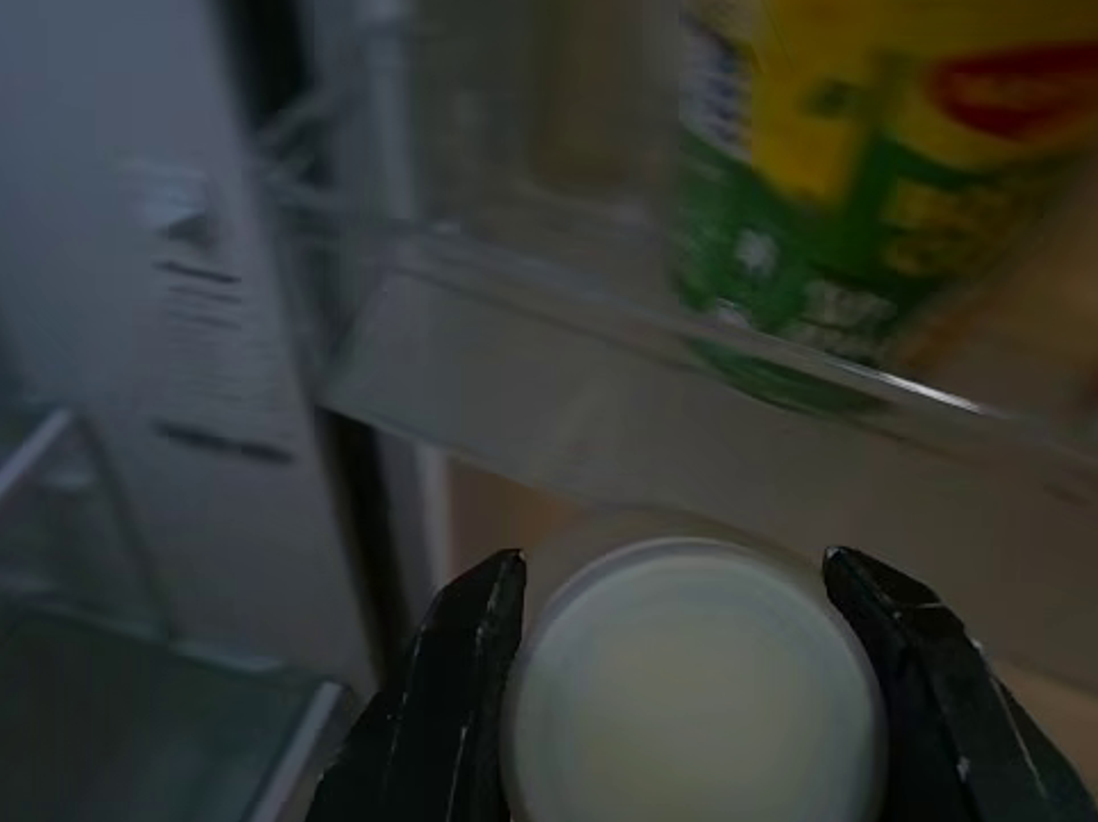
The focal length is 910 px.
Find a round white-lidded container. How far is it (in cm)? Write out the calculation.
Position in the image: (693, 734)
Edges: (511, 672), (878, 803)
Apparent span = √((878 - 511)² + (803 - 672)²) = 390 px
Real span ≈ 3.6 cm
Distance = focal length · real span / apparent span = 910 · 3.6 / 390 = 8.4 cm
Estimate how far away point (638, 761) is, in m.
0.09
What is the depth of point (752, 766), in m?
0.08
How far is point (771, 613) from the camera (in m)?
0.09
